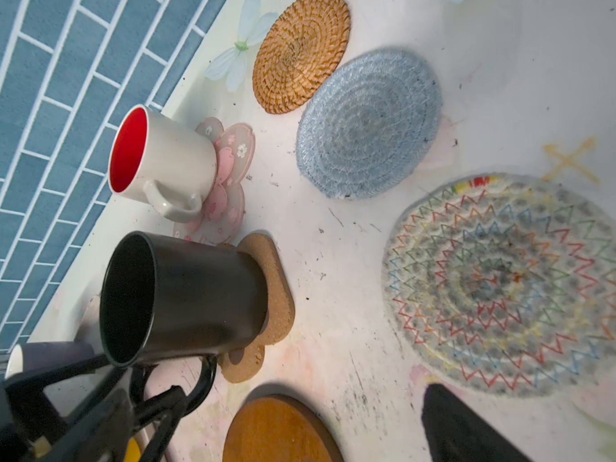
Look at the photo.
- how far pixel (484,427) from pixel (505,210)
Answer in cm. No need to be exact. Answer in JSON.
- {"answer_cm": 12}
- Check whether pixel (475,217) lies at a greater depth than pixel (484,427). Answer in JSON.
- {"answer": true}
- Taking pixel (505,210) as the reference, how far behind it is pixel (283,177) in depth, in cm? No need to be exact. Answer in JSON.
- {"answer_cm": 10}
